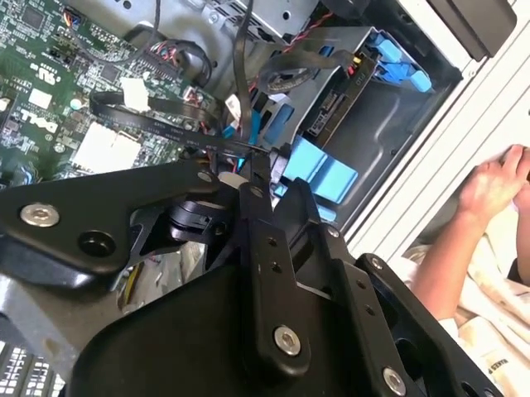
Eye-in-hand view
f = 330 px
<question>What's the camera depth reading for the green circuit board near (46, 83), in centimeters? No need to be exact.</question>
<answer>26</answer>
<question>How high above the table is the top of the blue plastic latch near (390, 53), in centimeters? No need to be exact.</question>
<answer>15</answer>
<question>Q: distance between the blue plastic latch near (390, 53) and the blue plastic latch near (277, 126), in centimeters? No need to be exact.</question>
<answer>8</answer>
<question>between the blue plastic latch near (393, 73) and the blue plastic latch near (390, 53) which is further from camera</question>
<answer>blue plastic latch near (393, 73)</answer>
